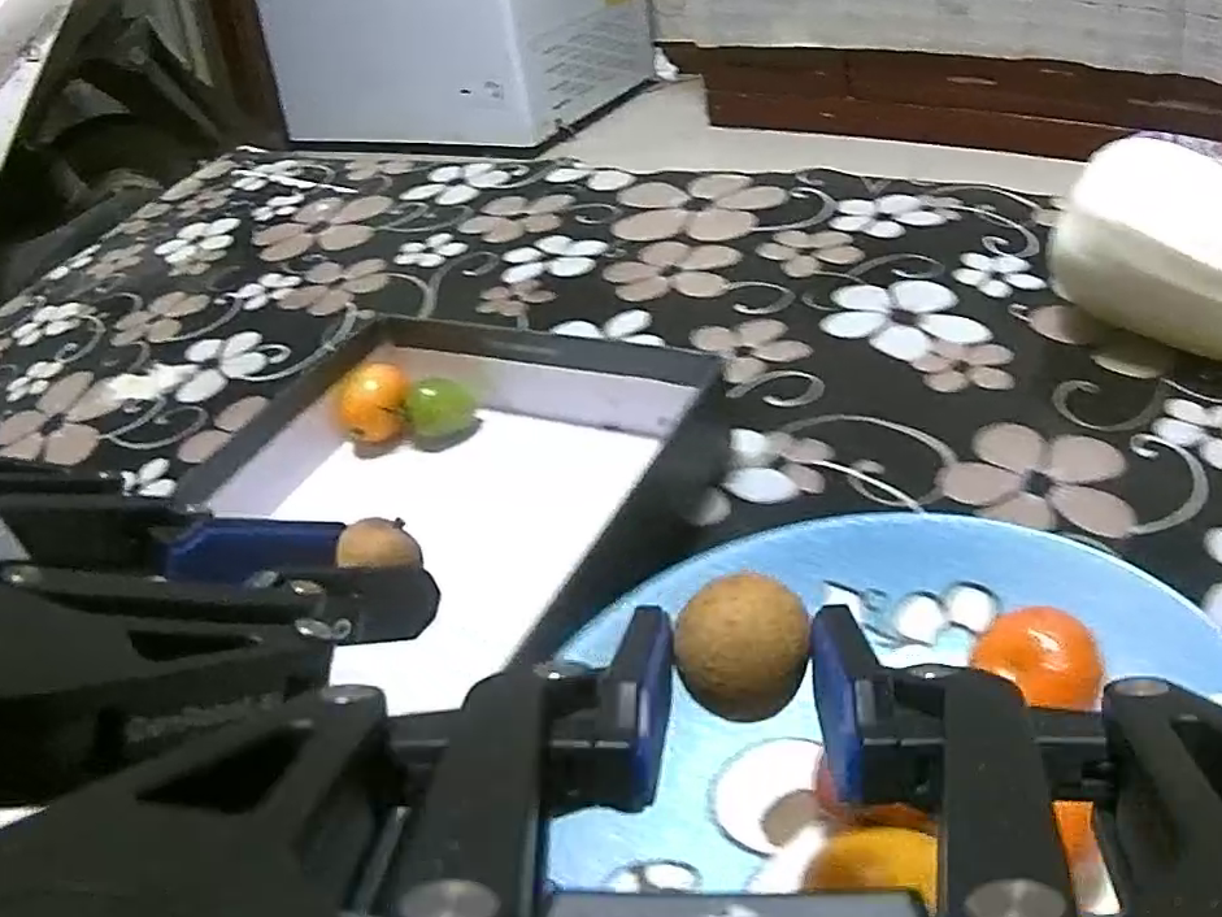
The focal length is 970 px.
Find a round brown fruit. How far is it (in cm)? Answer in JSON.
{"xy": [740, 659], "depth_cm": 13.5}
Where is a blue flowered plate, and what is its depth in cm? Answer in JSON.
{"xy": [1175, 603], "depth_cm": 24.6}
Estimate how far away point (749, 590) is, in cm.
14.1
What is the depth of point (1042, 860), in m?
0.06
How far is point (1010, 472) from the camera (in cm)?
35.7
